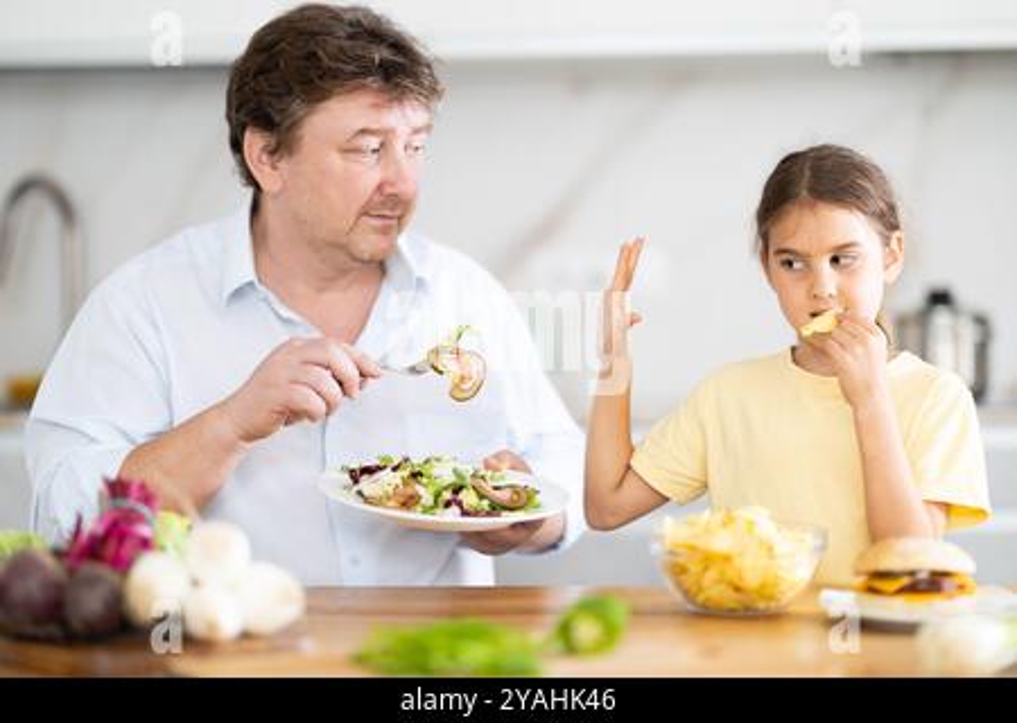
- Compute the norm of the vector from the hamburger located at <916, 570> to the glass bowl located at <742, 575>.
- Approx. 0.16 meters.
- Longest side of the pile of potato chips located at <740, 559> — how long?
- Approx. 0.15 meters.
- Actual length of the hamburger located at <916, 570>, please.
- Approx. 0.11 meters.
